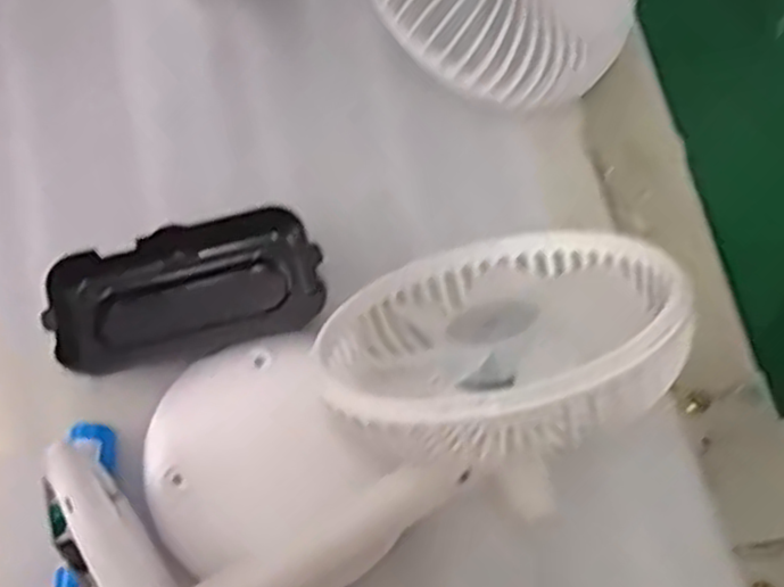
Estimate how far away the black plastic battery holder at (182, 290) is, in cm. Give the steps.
Edge pixels: (40, 317), (322, 262)
Real size ~ 11.9 cm
Size in the image = sqrt((322 - 40)**2 + (317 - 262)**2) = 287 px
Focal length ~ 830 px
Depth = focal length * real size / size in the image = 830 * 11.9 / 287 = 34.4 cm
